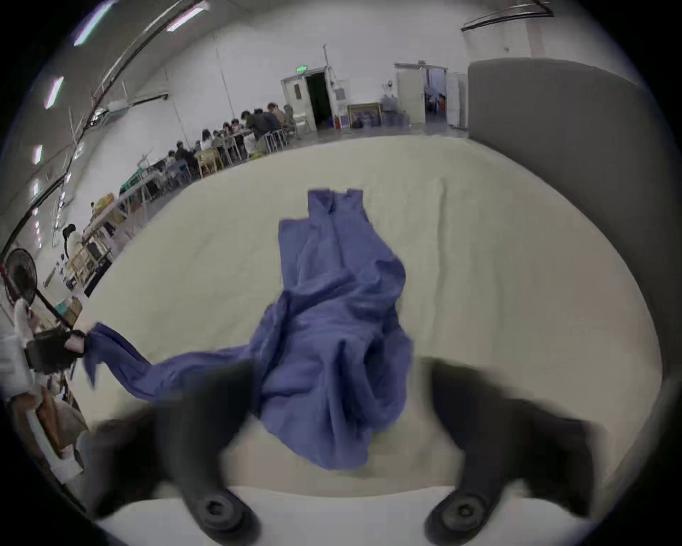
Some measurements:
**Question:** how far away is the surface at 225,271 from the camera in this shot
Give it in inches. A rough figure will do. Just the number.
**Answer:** 13

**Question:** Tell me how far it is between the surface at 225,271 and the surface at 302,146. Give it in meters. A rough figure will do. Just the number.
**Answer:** 4.86

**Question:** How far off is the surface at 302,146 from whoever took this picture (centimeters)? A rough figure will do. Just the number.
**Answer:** 411

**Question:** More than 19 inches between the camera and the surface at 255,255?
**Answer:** No

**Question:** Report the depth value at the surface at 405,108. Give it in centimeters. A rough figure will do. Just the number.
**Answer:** 492

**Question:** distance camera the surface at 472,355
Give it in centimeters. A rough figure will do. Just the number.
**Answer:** 17

